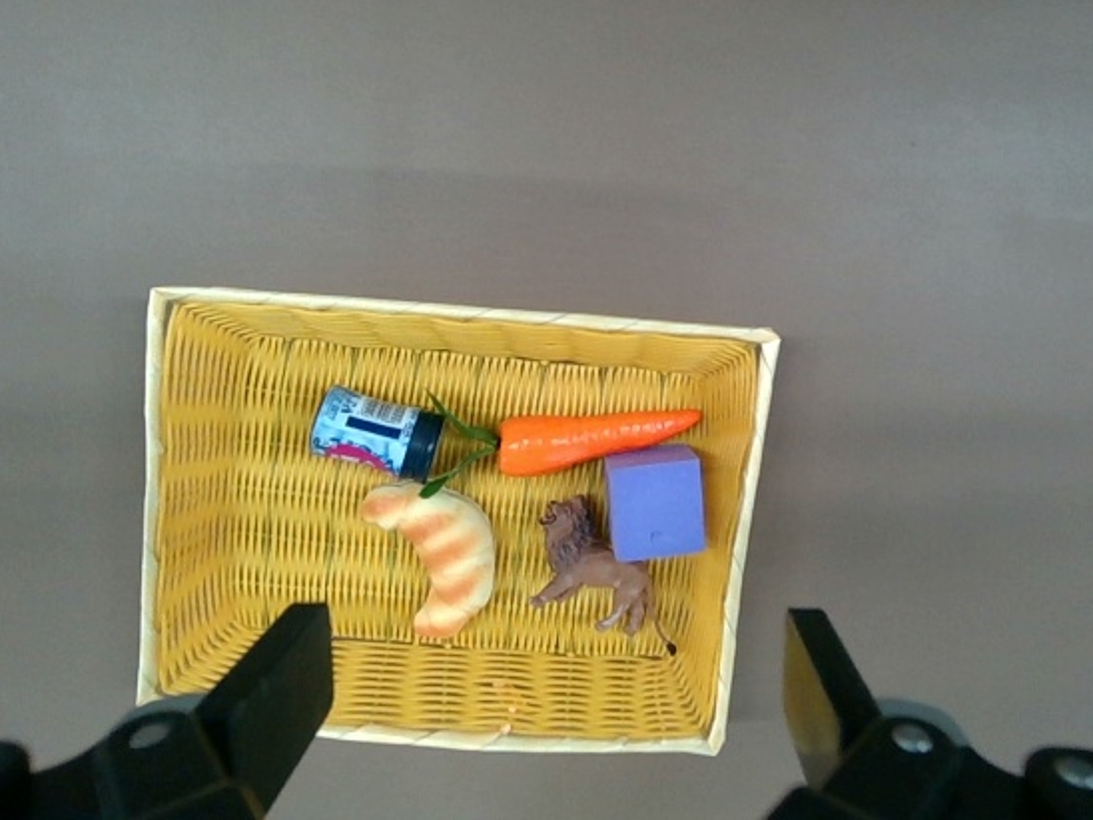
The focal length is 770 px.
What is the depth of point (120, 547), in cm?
54.3
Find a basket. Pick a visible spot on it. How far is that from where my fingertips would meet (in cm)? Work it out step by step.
Where the fingertips would meet: pixel (566, 625), depth ≈ 16.4 cm
Basket: pixel (256, 531), depth ≈ 54.6 cm
Forward = object depth - fingertip depth = 54.6 - 16.4 = 38.2 cm
Right of the fingertips ≈ -24.6 cm
Down from the fingertips ≈ 7.4 cm
Straight-line distance = √(forward² + right² + down²) = √(38.2² + (-24.6)² + 7.4²) = 46.0 cm
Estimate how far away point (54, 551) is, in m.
0.54
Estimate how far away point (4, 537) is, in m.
0.54
